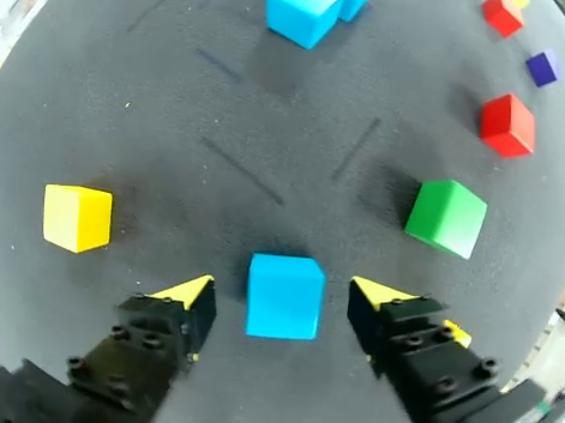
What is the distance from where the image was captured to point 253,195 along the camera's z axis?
0.12 m

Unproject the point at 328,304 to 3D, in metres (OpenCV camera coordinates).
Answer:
(0.024, 0.050, 0.127)

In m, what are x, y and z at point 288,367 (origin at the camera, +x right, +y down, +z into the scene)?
(0.004, 0.092, 0.129)

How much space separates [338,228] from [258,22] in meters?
0.12

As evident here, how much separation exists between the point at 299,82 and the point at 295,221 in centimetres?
7.2

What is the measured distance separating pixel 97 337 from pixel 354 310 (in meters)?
0.16

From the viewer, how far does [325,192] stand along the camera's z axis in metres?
0.12

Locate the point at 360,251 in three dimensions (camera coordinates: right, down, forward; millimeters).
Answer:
(40, 21, 126)

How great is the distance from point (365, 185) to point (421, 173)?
1.42 inches

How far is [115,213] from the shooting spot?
119mm

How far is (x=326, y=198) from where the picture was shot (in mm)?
123

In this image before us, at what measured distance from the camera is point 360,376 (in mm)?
132

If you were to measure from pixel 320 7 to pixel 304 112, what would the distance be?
0.179ft

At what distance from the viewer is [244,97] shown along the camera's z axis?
0.388ft

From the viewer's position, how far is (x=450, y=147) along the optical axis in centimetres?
12.5

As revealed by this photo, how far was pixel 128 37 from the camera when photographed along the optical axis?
11.1 centimetres

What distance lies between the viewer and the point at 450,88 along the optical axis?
0.12 m

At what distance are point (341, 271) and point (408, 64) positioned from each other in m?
0.13
